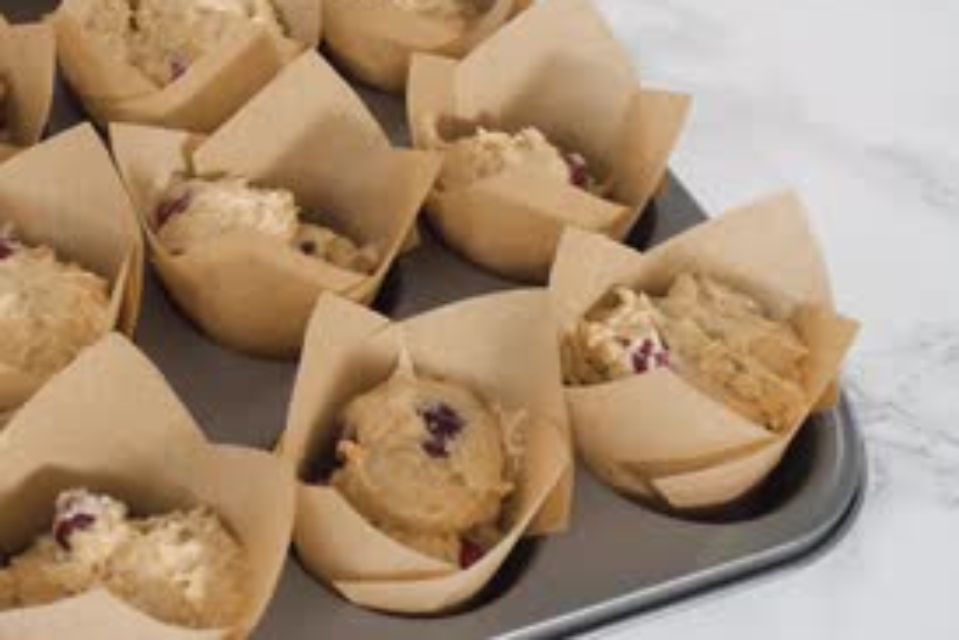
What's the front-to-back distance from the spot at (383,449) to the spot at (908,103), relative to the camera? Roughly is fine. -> 0.18 m.
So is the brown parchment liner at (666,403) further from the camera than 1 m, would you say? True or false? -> False.
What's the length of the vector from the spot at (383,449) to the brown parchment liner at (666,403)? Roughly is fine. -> 0.08 m.
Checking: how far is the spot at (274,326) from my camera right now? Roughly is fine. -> 0.85 m.
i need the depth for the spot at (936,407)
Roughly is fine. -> 0.87 m.
